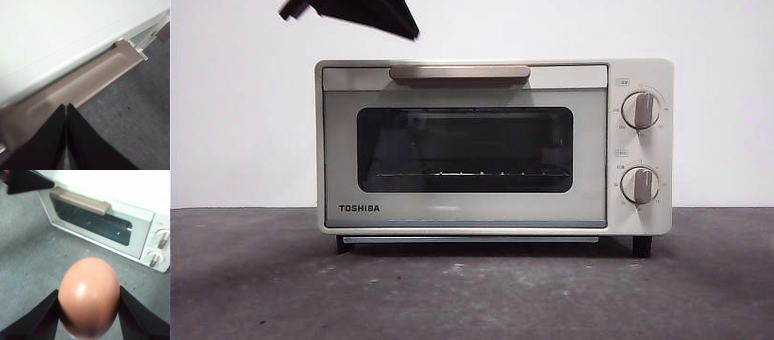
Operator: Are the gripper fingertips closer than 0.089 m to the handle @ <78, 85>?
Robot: yes
